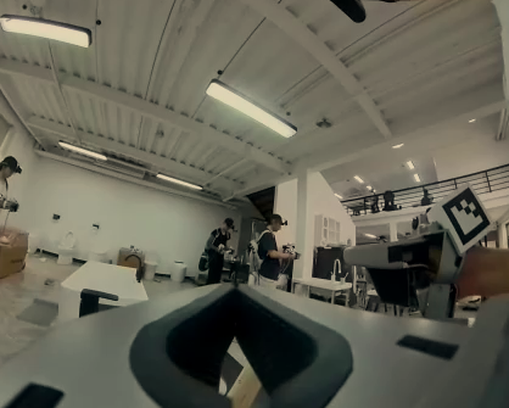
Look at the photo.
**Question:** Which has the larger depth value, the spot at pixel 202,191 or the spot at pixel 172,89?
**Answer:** The spot at pixel 202,191.

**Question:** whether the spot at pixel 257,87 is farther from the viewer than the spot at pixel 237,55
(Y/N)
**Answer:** Y.

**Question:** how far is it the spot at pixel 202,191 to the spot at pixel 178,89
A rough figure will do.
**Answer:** 3.0 m.

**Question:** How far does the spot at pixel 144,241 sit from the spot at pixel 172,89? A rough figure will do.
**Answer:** 3.5 m.

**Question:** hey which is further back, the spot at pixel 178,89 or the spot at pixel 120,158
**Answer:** The spot at pixel 120,158.

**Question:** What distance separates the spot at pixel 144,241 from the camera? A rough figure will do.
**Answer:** 4.0 m.

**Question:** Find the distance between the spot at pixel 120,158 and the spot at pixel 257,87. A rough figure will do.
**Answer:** 3.7 m.

